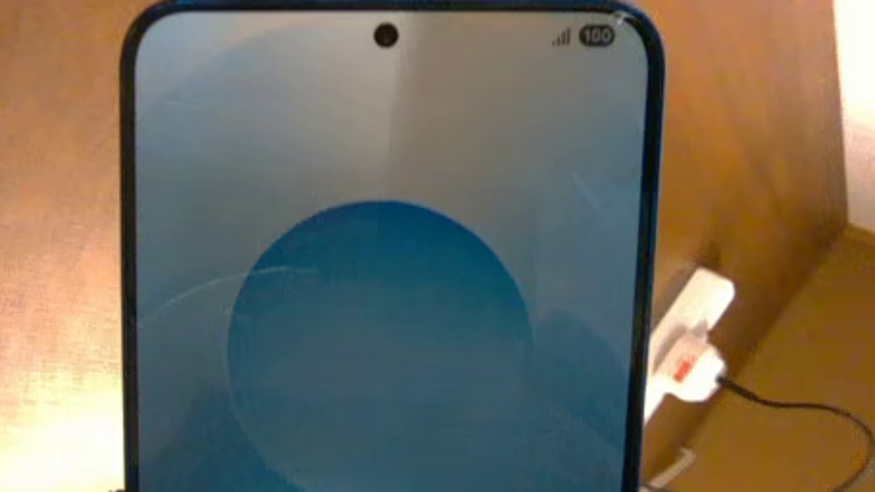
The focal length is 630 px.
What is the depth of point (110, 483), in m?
0.24
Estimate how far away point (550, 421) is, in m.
0.09
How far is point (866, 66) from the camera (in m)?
0.48
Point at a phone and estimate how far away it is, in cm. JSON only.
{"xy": [391, 148], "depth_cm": 8.8}
